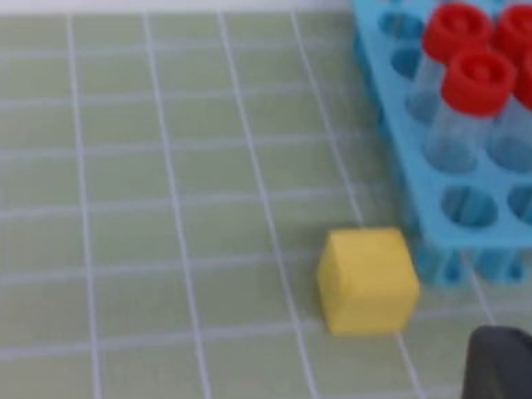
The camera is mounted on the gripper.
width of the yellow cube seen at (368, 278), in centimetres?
5.3
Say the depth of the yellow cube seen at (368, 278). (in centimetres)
40.3
